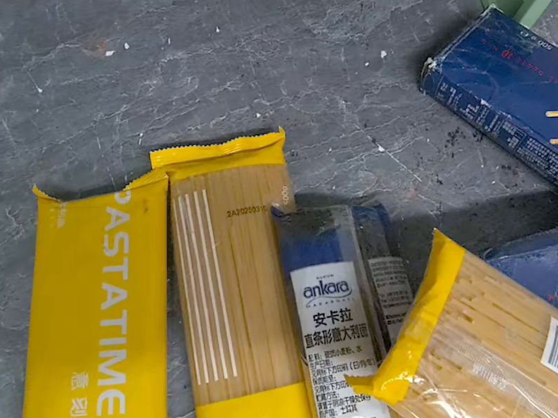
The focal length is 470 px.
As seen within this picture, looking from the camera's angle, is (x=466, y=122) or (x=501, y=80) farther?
(x=466, y=122)

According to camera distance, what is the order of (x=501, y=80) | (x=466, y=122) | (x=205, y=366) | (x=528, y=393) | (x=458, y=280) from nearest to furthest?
(x=528, y=393) < (x=458, y=280) < (x=205, y=366) < (x=501, y=80) < (x=466, y=122)

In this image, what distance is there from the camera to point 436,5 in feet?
1.294

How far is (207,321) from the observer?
0.917 feet

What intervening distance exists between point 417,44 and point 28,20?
0.312 metres

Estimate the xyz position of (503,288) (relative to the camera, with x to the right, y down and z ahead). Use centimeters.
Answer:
(10.6, 3.5, 23.2)

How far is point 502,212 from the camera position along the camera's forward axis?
0.340m

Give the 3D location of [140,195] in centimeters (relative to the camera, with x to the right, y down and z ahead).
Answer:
(-9.0, -0.8, 30.1)

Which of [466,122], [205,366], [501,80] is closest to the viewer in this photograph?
[205,366]

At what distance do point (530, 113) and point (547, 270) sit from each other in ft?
0.355

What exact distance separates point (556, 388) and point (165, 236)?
0.220 m

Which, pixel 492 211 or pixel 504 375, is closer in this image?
pixel 504 375

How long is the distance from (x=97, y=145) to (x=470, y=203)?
0.270 metres

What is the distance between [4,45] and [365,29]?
0.940 ft

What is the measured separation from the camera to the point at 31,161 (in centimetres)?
33.2

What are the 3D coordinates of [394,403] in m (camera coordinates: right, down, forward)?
(0.051, 0.081, 0.215)

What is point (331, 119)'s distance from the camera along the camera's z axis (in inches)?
14.01

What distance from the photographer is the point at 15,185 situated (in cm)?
32.6

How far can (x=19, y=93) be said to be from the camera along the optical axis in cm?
34.9

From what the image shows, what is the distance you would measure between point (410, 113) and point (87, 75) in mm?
248

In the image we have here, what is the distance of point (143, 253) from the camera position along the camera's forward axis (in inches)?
11.35

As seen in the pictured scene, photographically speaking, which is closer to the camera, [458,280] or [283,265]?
[458,280]

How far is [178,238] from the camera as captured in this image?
0.299 metres
